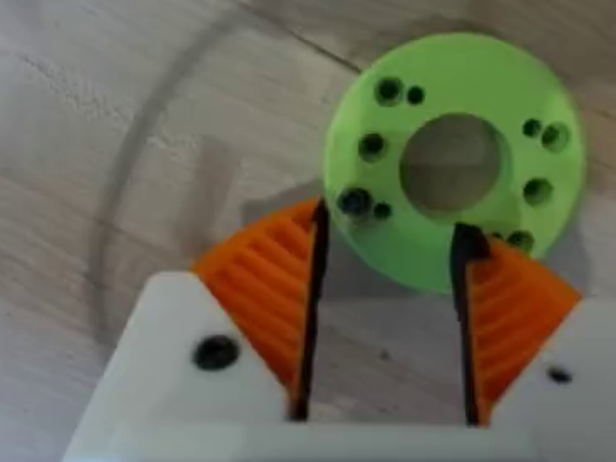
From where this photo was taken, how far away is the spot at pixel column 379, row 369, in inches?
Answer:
9.5 inches
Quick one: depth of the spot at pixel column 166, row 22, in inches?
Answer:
8.4 inches
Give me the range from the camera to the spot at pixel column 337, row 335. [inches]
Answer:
9.4 inches
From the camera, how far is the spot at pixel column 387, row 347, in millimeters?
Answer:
238 millimeters
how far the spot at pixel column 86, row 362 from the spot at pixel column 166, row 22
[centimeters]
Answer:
13.3 centimeters
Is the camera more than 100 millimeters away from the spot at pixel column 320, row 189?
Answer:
yep
